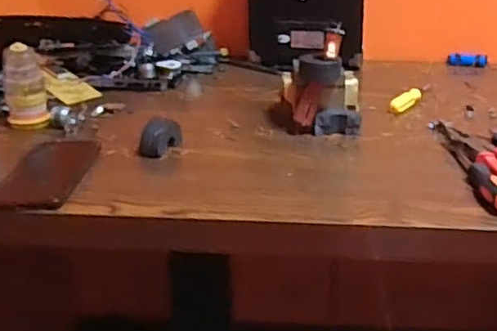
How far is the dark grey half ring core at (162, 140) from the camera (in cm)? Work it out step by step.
Edges: (139, 138), (182, 138)
Actual span ~ 5.2 cm
Span in pixels = 182 - 139 = 43 px
Focal length ~ 620 px
Distance = focal length * actual span / span in pixels = 620 * 5.2 / 43 = 75.0 cm
